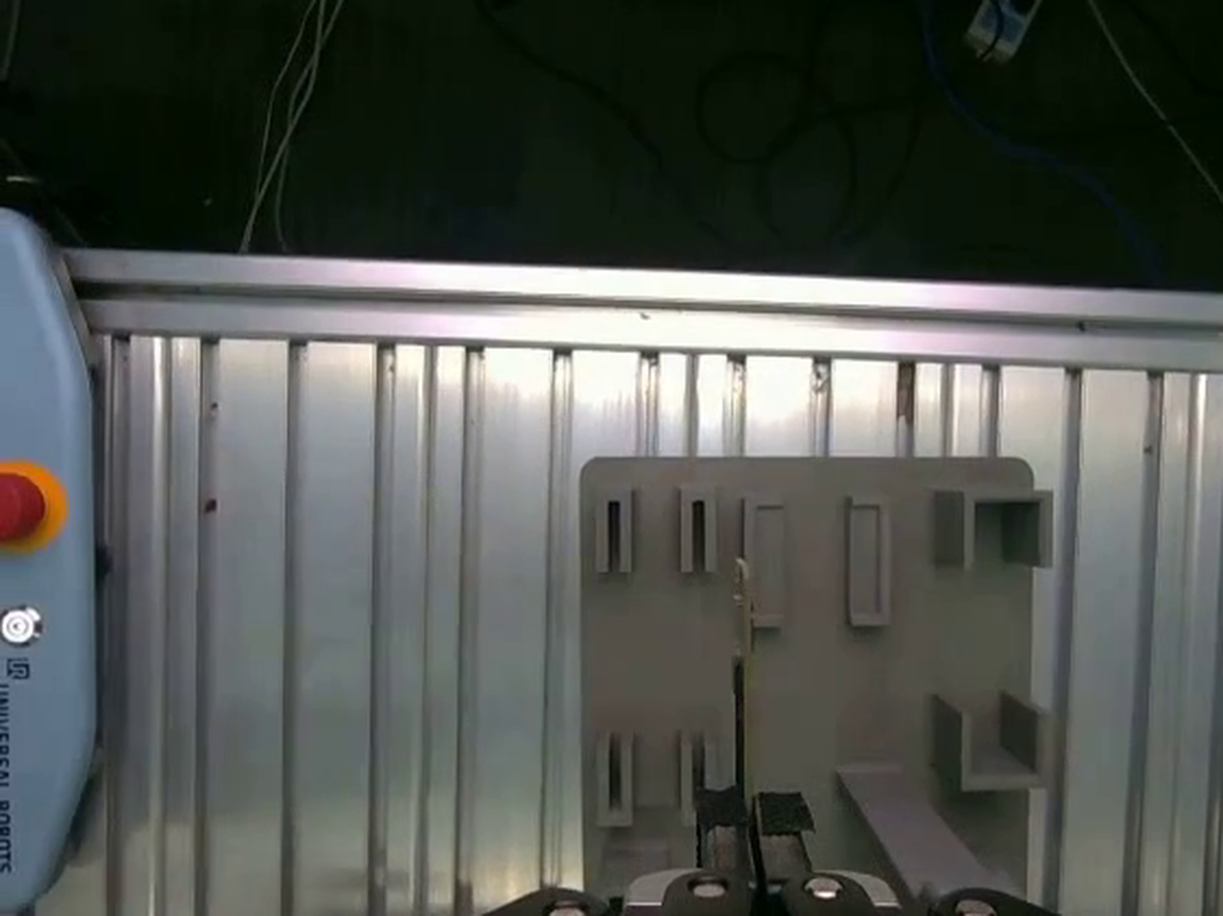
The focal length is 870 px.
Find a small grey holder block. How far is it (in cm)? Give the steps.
Position in the image: (984, 751)
Opposite edges: (933, 744), (1048, 740)
Apparent size = √((1048 − 933)² + (744 − 740)²) = 115 px
Physical size ≈ 4.9 cm
Depth = focal length × physical size / apparent size = 870 × 4.9 / 115 = 37.1 cm
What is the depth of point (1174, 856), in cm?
41.1
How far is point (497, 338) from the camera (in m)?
0.392
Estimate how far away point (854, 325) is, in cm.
40.0
